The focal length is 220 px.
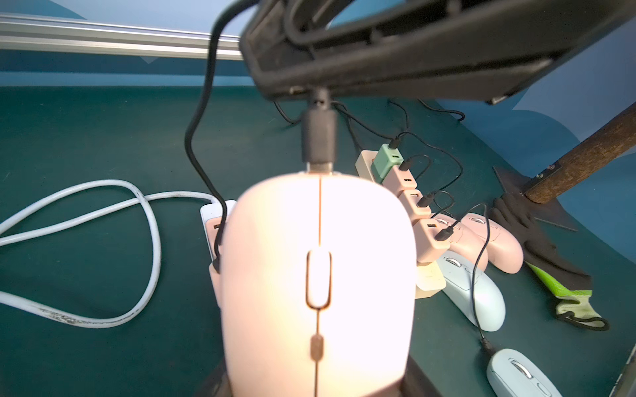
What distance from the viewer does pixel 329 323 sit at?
0.061m

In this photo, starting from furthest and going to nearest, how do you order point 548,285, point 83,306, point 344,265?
point 548,285, point 83,306, point 344,265

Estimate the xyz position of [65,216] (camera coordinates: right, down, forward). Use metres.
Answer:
(-0.272, -0.001, 0.243)

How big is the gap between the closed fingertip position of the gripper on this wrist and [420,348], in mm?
217

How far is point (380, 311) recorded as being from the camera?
6.2 cm

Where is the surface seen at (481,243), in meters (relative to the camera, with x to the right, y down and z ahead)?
(0.243, 0.037, 0.322)

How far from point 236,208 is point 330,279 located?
0.109 feet

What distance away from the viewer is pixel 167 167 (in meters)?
0.306

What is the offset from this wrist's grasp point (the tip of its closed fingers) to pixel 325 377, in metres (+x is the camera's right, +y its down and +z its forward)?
(0.003, -0.008, -0.033)

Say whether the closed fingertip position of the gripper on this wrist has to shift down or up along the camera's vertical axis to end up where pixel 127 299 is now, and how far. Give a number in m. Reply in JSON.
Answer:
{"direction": "down", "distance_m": 0.024}

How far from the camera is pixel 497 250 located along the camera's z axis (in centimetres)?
33.5

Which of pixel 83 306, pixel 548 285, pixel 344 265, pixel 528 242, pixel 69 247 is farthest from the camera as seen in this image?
pixel 528 242

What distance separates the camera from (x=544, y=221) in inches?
17.20

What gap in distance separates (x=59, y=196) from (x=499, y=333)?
1.801 ft

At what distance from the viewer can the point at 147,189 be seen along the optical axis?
0.926 feet

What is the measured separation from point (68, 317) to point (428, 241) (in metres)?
0.341

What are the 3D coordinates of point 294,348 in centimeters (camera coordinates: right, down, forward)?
(-0.5, 3.4, 6.1)

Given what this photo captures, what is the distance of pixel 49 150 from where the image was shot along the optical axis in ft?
0.925

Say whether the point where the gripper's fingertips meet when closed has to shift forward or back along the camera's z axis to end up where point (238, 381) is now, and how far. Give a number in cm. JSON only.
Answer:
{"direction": "back", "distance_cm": 3.1}

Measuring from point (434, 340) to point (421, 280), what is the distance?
0.065m

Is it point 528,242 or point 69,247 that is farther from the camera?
point 528,242

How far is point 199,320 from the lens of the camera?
219mm

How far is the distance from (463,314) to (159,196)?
409 millimetres

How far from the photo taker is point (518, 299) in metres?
0.320

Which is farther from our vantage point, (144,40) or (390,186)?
(144,40)

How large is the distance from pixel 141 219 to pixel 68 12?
0.321m

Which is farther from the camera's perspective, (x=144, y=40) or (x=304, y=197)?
(x=144, y=40)
